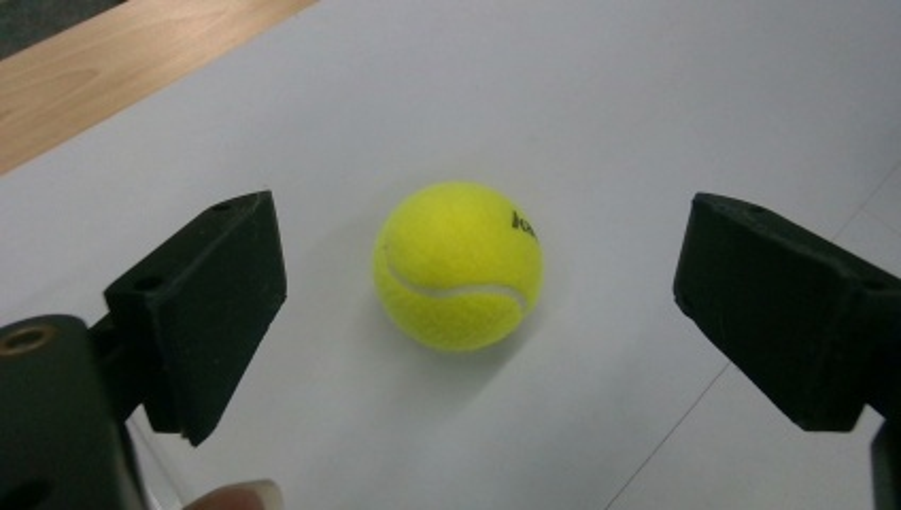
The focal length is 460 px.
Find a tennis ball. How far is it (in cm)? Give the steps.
Position in the image: (457, 249)
Edges: (457, 183), (457, 349)
Size in pixels = 349 - 183 = 166 px
Physical size ≈ 6.0 cm
Depth = focal length × physical size / size in pixels = 460 × 6.0 / 166 = 16.6 cm
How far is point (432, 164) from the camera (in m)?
0.24
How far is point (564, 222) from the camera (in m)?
0.23
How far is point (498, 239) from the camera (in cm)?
15.8
